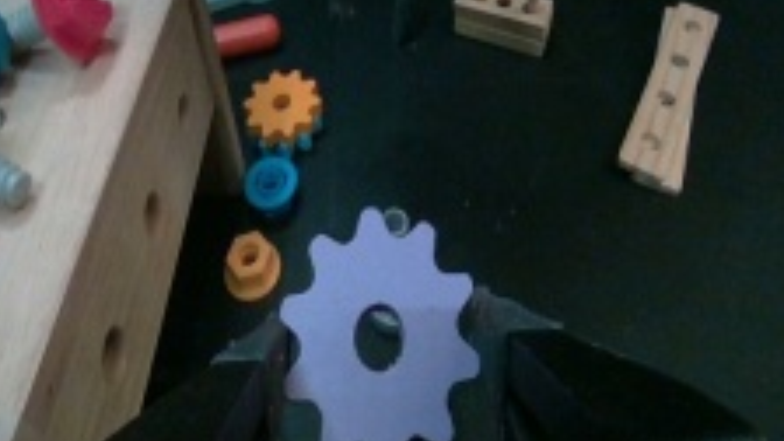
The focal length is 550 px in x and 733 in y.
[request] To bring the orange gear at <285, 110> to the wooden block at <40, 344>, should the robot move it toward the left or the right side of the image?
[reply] Left.
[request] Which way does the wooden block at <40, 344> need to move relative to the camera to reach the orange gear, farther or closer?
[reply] Farther.
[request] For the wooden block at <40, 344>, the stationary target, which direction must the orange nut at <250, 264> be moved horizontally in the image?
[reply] Left.
